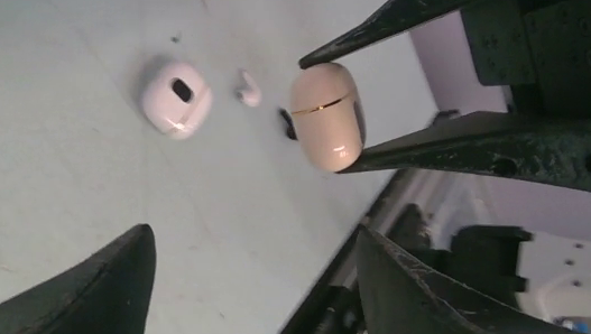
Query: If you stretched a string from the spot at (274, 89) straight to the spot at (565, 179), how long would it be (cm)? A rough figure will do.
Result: 31 cm
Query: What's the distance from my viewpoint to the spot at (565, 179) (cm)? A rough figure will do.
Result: 17 cm
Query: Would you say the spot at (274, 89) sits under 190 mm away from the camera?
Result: No
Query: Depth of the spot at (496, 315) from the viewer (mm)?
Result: 84 mm
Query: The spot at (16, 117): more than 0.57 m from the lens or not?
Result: No
